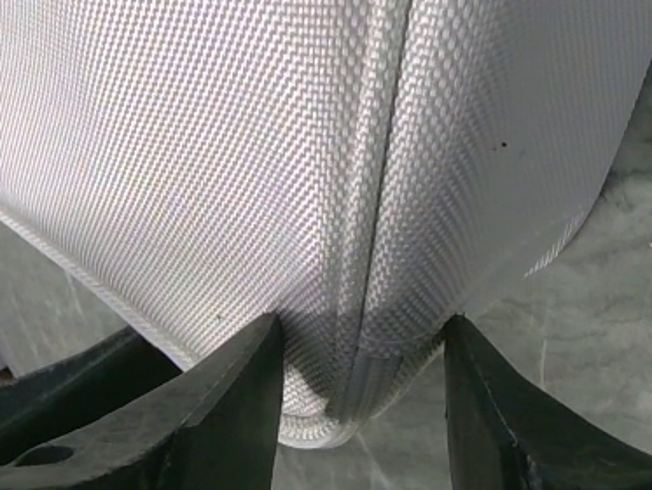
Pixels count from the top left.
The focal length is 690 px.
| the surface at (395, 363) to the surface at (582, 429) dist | 5 cm |
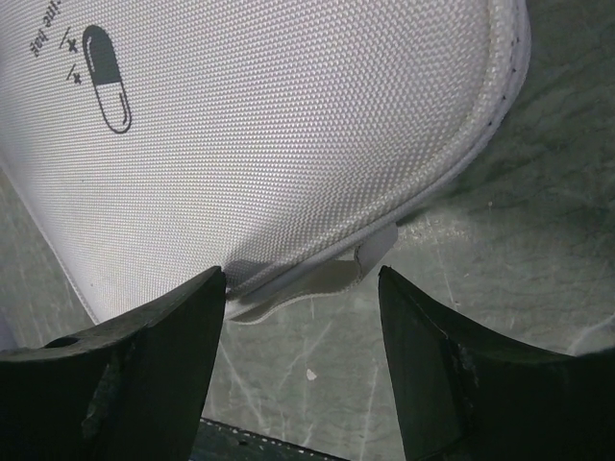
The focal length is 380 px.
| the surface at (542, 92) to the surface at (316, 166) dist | 10 cm |
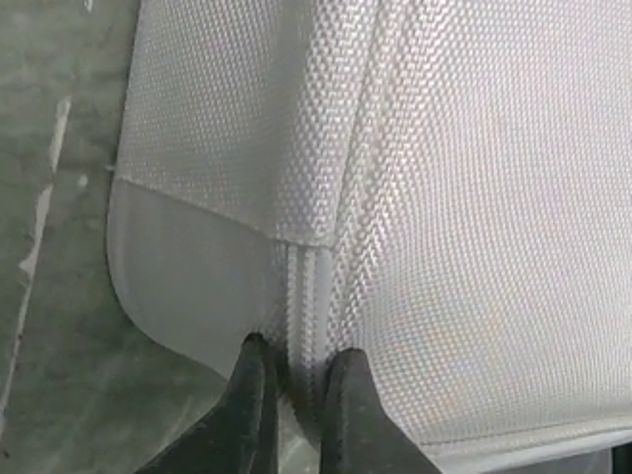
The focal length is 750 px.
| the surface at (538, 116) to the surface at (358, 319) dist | 6 cm |
